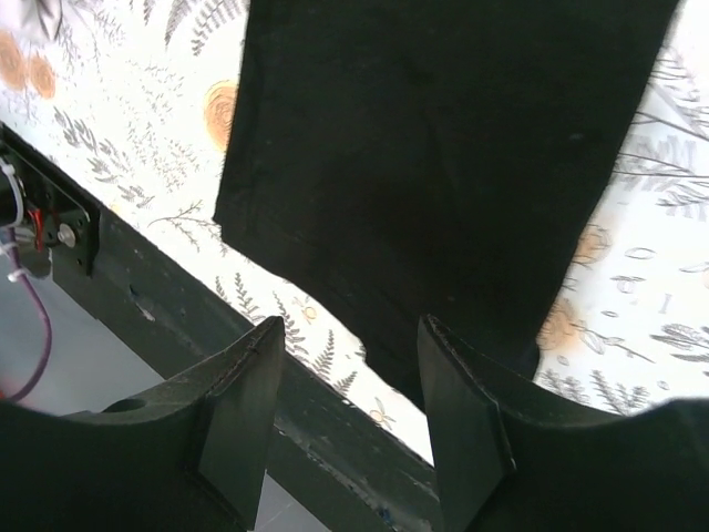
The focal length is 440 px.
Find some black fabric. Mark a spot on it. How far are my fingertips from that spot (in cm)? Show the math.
Where the fingertips would meet: at (350, 327), depth: about 14.9 cm
Black fabric: at (422, 152), depth: about 18.1 cm
Forward = object depth - fingertip depth = 18.1 - 14.9 = 3.2 cm
Right of the fingertips: about 3.0 cm
Down from the fingertips: about -6.8 cm
Distance = sqrt(forward^2 + right^2 + down^2) = sqrt(3.2^2 + 3.0^2 + (-6.8)^2) = 8.1 cm
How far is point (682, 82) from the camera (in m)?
0.140
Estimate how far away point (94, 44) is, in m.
0.267
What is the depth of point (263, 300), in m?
0.272
